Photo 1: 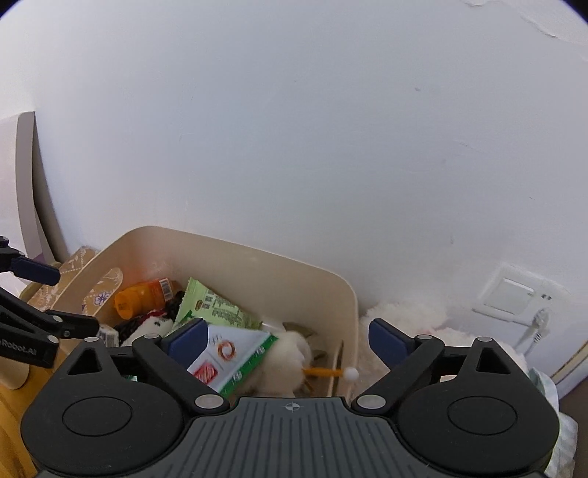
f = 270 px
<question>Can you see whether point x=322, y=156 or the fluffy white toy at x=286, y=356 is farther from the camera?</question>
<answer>Point x=322, y=156</answer>
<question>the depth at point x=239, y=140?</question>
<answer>Roughly 27.7 cm</answer>
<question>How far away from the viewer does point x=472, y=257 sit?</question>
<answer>Roughly 29.0 cm</answer>
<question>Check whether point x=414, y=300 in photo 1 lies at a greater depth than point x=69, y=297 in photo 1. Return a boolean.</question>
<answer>True</answer>
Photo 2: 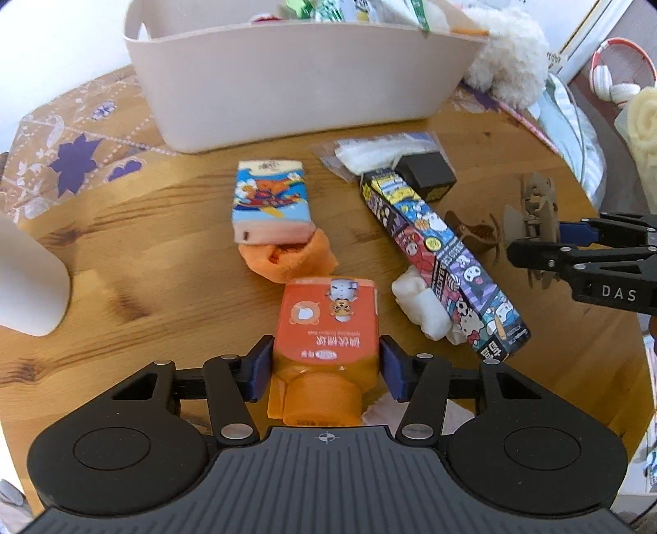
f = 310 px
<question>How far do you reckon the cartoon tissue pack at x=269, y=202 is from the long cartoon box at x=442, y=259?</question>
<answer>Roughly 10.7 cm</answer>
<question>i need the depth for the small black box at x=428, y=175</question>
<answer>Roughly 21.3 cm</answer>
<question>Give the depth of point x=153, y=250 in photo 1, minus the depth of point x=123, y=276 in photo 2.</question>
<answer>17.9 cm</answer>
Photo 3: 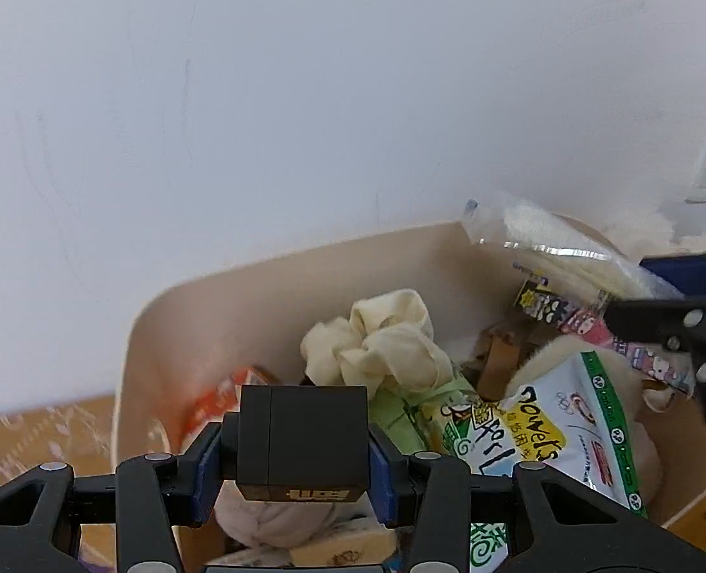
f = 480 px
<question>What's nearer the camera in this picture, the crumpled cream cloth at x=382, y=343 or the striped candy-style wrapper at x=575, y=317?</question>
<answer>The crumpled cream cloth</answer>
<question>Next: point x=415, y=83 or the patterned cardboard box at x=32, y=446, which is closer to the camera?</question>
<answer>Point x=415, y=83</answer>
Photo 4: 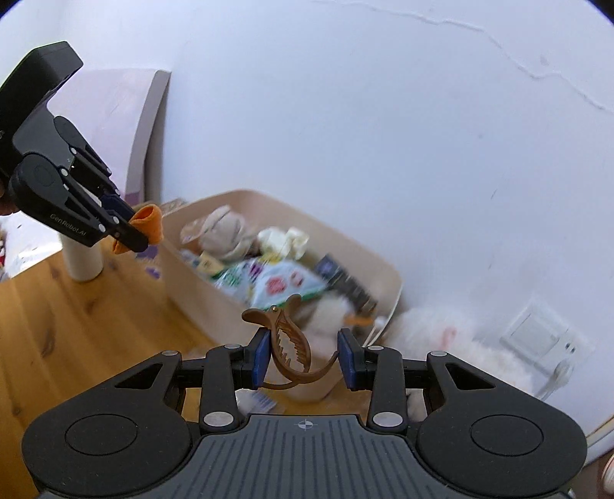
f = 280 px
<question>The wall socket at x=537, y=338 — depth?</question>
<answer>Roughly 31.4 cm</answer>
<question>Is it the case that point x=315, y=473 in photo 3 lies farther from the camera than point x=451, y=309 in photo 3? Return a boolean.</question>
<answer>False</answer>
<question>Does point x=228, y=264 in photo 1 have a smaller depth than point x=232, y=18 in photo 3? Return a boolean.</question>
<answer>False</answer>
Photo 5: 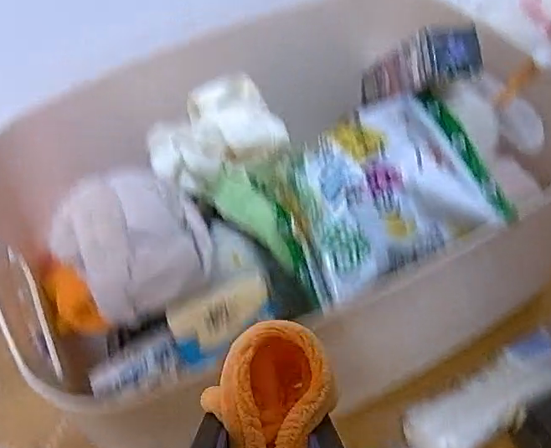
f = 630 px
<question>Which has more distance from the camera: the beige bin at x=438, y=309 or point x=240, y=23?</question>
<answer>Point x=240, y=23</answer>
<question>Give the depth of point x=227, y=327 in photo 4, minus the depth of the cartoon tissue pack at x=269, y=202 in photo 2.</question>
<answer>11.9 cm</answer>
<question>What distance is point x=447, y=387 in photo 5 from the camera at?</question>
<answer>Roughly 33.3 cm</answer>
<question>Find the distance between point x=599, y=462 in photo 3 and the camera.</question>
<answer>Roughly 16.8 cm</answer>
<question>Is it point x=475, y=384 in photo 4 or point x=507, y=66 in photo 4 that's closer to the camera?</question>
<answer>Point x=475, y=384 in photo 4</answer>
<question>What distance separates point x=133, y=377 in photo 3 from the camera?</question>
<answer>Roughly 21.4 cm</answer>
